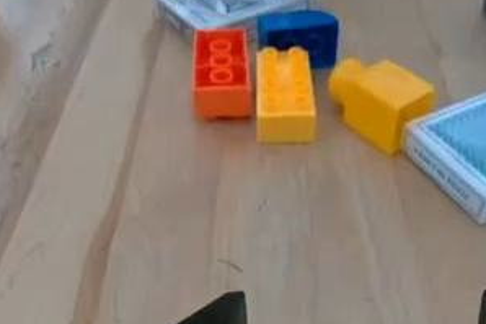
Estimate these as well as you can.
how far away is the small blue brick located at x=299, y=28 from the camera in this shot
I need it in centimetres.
About 32.0 centimetres.

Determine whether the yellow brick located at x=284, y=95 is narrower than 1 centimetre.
No.

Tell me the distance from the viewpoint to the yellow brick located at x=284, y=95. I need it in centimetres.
About 29.3 centimetres.

